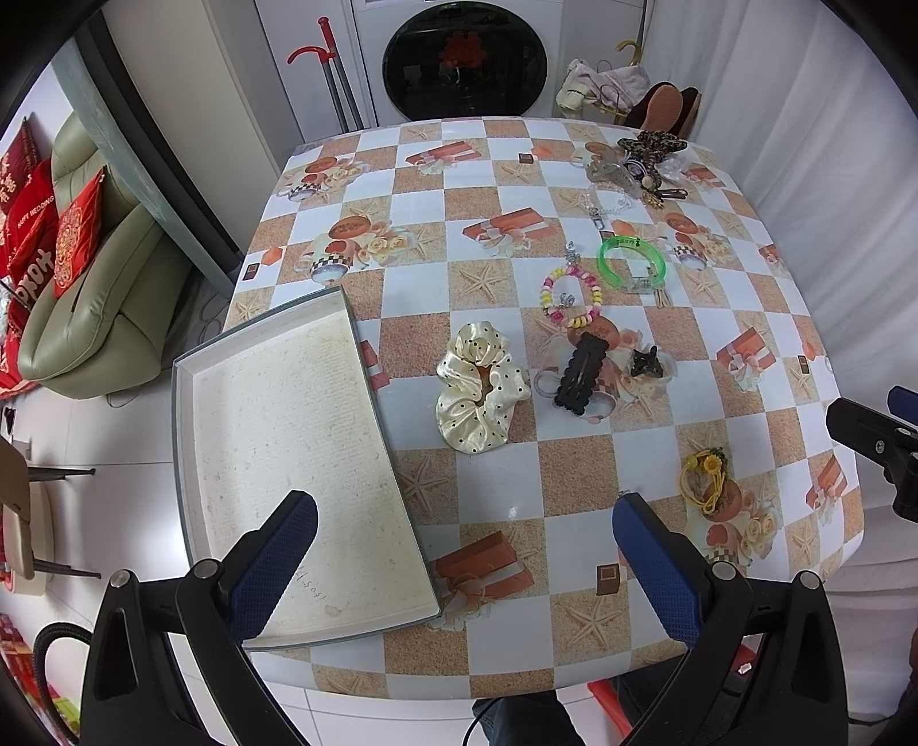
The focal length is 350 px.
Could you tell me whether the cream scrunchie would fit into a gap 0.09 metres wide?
Yes
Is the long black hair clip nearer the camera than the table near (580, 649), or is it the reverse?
table
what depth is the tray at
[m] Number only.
0.269
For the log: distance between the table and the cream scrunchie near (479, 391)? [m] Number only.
0.228
